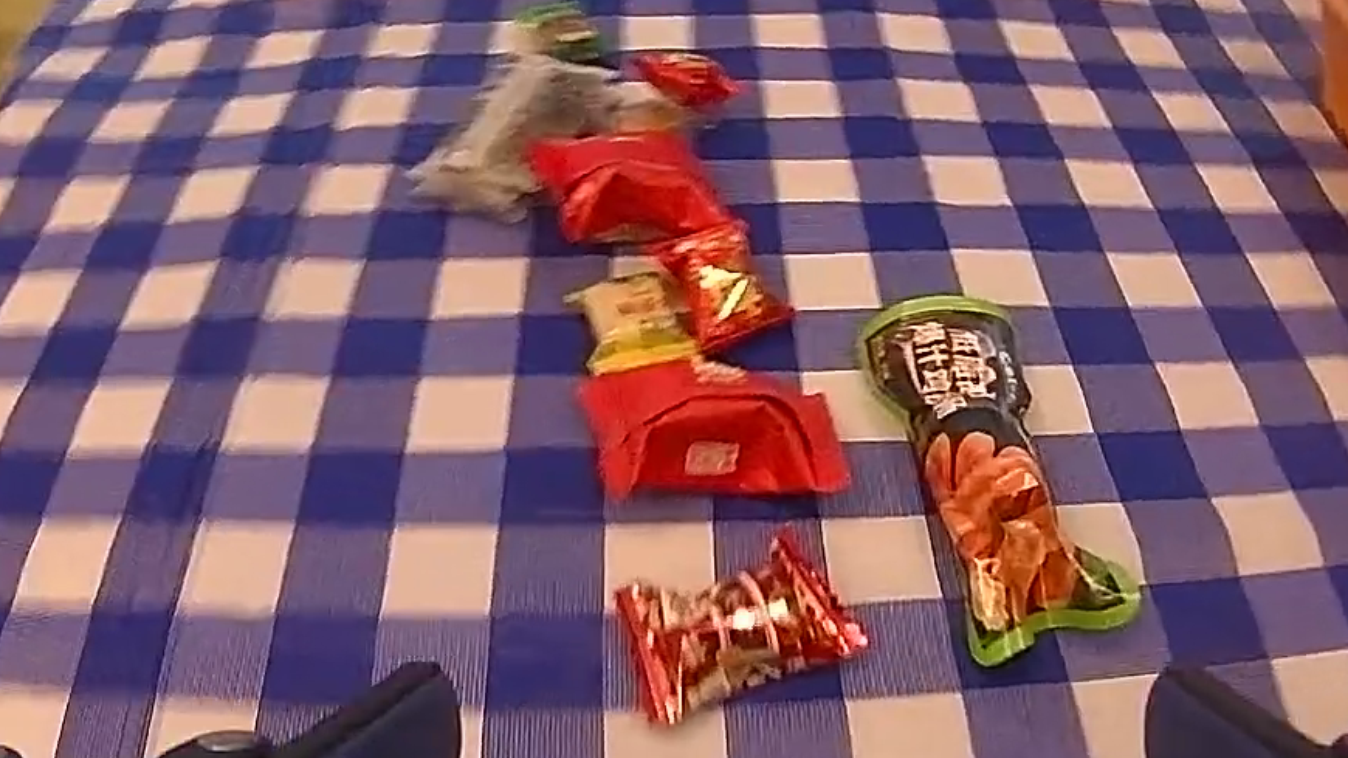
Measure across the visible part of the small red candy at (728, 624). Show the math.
Actual span ≈ 5.0 cm
Edges: (632, 661), (829, 586)
Apparent span = √((829 − 632)² + (661 − 586)²) = 211 px
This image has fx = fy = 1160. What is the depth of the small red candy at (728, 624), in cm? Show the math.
Depth = focal length × actual span / apparent span = 1160 × 5.0 / 211 = 27.5 cm
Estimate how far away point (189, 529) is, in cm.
28.6
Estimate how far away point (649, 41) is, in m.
0.475
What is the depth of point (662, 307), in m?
0.343
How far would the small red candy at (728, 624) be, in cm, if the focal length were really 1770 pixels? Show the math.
Depth = focal length × actual span / apparent span = 1770 × 5.0 / 211 = 41.9 cm
